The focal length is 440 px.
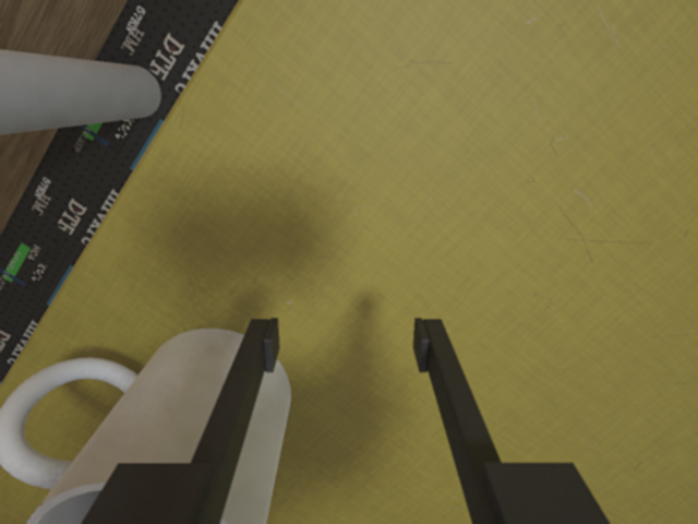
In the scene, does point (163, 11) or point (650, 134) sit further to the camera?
point (163, 11)

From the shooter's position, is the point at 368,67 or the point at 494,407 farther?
the point at 494,407

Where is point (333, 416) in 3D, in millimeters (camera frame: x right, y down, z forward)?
(-9, 91, 260)

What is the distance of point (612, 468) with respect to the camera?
0.893ft

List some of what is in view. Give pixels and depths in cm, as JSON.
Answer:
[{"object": "mug", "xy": [151, 426], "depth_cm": 16.9}]

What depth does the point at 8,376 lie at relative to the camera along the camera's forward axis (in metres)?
0.25

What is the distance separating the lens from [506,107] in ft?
0.65

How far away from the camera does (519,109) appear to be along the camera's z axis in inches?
7.77

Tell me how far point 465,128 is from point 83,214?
3.022 feet

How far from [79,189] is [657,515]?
1.00m

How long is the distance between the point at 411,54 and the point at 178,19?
29.43 inches

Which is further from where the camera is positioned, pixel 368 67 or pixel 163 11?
pixel 163 11

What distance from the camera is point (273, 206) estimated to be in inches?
8.44

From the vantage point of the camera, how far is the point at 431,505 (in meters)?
0.28

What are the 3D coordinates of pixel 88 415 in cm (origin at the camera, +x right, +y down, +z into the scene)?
(-15.4, 9.1, 26.1)

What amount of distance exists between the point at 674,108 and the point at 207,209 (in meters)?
0.22

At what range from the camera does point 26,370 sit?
250mm

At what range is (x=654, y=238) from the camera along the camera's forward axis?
21.9 centimetres
